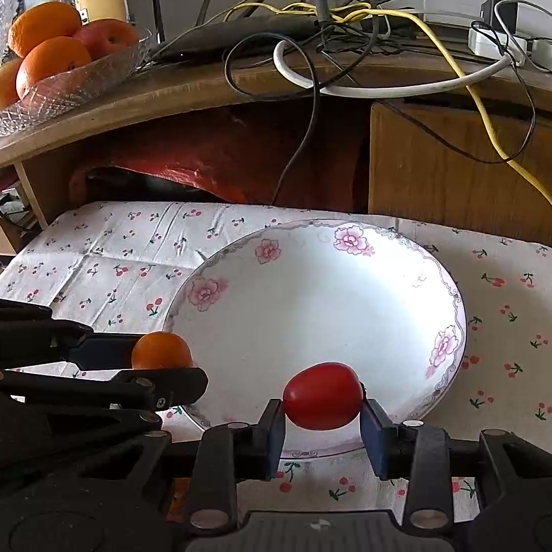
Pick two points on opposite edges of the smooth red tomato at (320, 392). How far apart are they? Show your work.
True size ≈ 2.7 cm
Edge pixels: (312, 366), (333, 429)
Apparent size = √((333 − 312)² + (429 − 366)²) = 66 px
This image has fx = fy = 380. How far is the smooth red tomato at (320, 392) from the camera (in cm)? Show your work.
Depth = focal length × true size ÷ apparent size = 380 × 2.7 ÷ 66 = 15.5 cm
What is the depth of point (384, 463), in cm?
10.0
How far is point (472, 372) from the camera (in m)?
0.219
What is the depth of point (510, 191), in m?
0.268
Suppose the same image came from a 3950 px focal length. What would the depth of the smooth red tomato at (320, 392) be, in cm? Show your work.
Depth = focal length × true size ÷ apparent size = 3950 × 2.7 ÷ 66 = 161.6 cm
